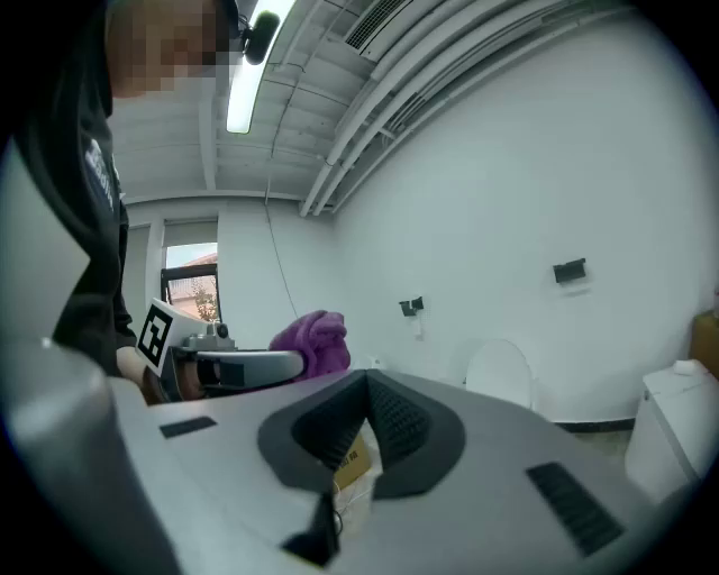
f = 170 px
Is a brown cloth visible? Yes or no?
no

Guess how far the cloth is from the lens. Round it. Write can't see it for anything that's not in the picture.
6 in

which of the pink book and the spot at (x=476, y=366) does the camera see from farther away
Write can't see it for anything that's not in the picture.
can't see it

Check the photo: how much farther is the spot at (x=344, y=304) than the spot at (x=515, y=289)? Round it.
55 in

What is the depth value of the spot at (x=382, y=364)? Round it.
62 in

